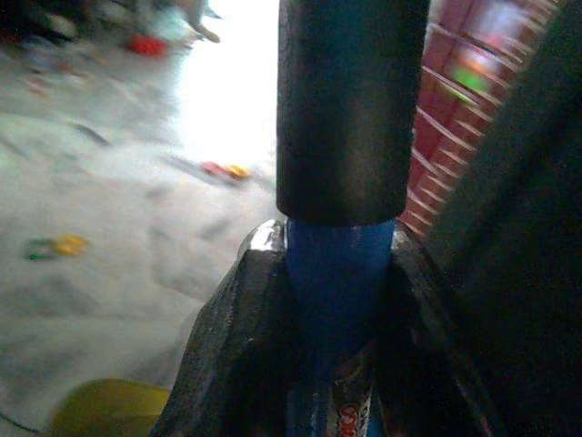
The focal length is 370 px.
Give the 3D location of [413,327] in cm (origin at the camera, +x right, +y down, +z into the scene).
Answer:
(1.9, 1.9, 6.1)

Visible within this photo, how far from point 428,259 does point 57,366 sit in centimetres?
95.5

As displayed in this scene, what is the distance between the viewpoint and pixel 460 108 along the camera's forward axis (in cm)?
43.7

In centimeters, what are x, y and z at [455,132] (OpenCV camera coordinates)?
(19.5, -9.9, 45.0)

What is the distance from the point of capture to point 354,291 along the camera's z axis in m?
0.07

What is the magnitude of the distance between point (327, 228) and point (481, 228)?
518mm

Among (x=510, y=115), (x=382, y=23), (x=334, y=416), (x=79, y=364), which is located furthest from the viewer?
(x=79, y=364)

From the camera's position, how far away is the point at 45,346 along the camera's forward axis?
0.81 meters

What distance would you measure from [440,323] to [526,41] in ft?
1.42

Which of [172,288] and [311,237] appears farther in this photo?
[172,288]

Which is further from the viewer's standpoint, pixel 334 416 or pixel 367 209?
pixel 334 416

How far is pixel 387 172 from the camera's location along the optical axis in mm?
61

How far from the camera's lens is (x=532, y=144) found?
17.28 inches

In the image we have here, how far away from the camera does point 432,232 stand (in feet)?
1.77

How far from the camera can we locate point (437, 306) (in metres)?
0.06

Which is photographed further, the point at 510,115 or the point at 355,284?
the point at 510,115

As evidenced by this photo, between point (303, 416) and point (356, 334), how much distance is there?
0.088ft

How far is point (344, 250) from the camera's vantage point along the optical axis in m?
0.06

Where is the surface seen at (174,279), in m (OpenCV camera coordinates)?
(-0.321, 0.176, 0.983)

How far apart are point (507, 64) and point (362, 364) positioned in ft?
1.39

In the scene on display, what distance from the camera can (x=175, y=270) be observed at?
1.01 metres

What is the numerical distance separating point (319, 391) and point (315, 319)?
0.066ft

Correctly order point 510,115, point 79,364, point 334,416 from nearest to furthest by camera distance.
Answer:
point 334,416, point 510,115, point 79,364
